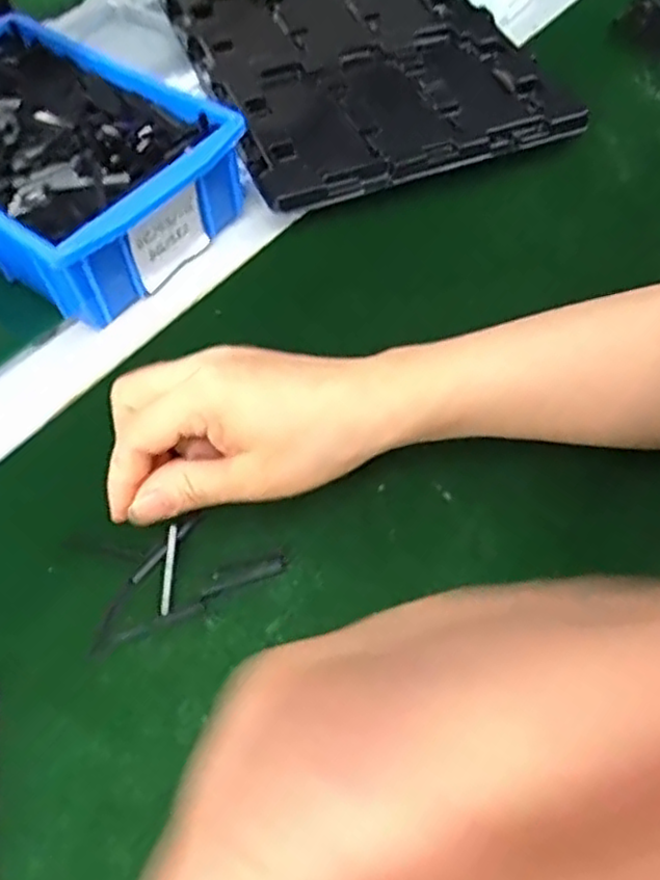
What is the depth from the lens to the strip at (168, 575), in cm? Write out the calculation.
Opposite edges: (173, 522), (164, 617)
Real size across the view ≈ 4.1 cm
Size in the image = √((173 − 164)² + (617 − 522)²) = 95 px
Focal length ≈ 720 px
Depth = focal length × real size / size in the image = 720 × 4.1 / 95 = 31.1 cm
